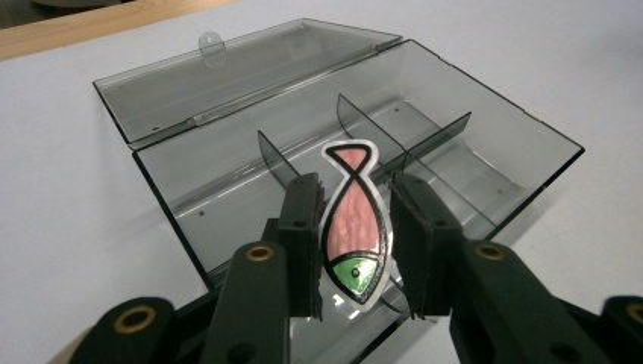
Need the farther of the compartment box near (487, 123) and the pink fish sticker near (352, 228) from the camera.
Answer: The compartment box, by depth.
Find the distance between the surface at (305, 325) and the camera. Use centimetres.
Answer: Looks like 15 cm.
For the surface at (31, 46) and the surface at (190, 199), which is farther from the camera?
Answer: The surface at (31, 46) is further.
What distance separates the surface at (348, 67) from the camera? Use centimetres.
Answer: 20 cm from the camera.
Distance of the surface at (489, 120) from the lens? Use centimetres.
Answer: Roughly 20 cm from the viewpoint.
